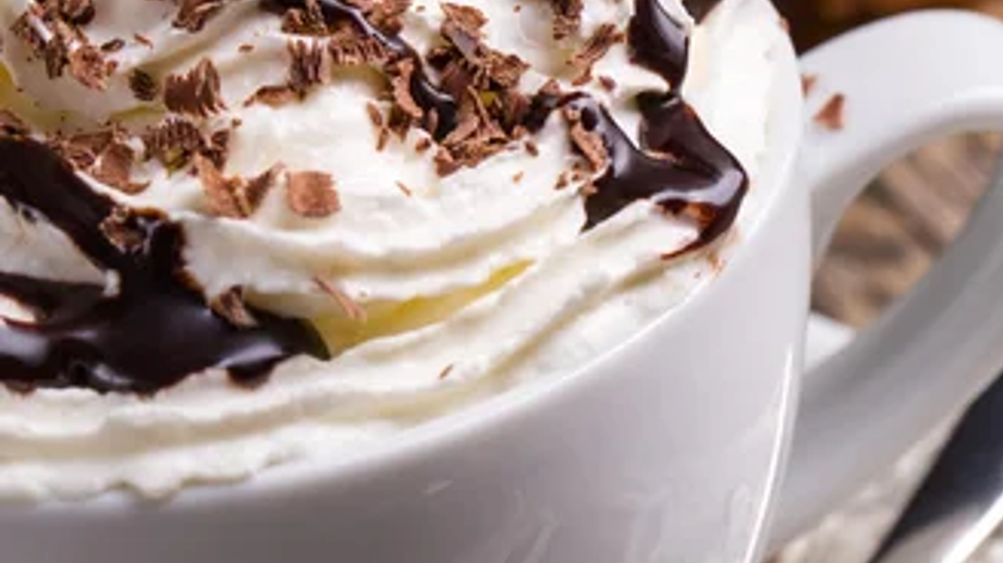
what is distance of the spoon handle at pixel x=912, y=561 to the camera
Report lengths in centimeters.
35.7 centimeters
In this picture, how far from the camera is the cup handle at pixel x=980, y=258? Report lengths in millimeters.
345 millimeters
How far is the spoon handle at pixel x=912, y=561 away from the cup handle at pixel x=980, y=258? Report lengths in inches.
1.2 inches
